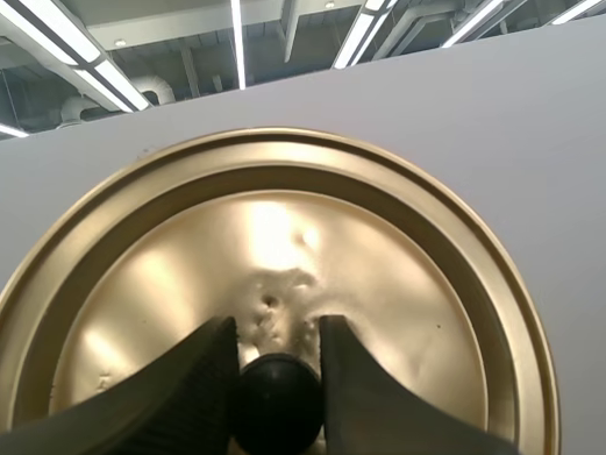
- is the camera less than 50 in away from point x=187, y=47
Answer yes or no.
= No.
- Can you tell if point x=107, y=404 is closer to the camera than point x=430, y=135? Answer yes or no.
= Yes.
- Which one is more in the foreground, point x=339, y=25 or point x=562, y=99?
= point x=562, y=99
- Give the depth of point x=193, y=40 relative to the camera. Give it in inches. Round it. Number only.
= 127
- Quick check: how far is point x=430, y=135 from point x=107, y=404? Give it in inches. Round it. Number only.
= 15
